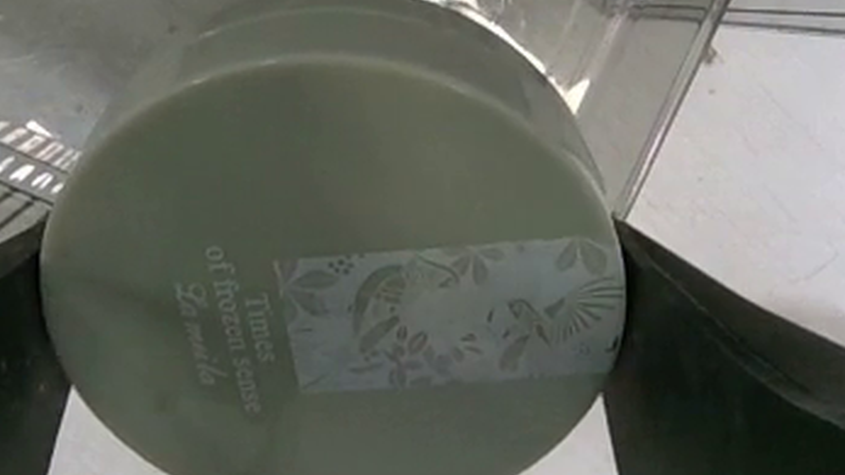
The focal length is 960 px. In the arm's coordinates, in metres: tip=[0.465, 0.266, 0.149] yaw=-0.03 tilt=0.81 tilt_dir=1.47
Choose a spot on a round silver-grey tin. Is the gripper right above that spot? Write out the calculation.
Round silver-grey tin: at (342, 244)
Spot straight below the gripper: (337, 242)
Error right in the image ≈ 0.000 m
Error up in the image ≈ 0.006 m
Image right, in the arm's axes = (cos(yaw), sin(yaw)) = (cos(-0.03), sin(-0.03)) = (1.000, -0.030)
Image up, in the arm's axes = (-sin(yaw), cos(yaw)) = (0.030, 1.000)
Move = error right × image right + error up × image up = 0.000 × (1.000, -0.030) + 0.006 × (0.030, 1.000) = (0.000, 0.006) m
Target = tip + move = (0.465, 0.266) + (0.000, 0.006) = (0.465, 0.272) m
Length of the move = √(0.000² + 0.006²) = 0.006 m
Lined up (within 0.02 m)? 0.006 < 0.02, so yes
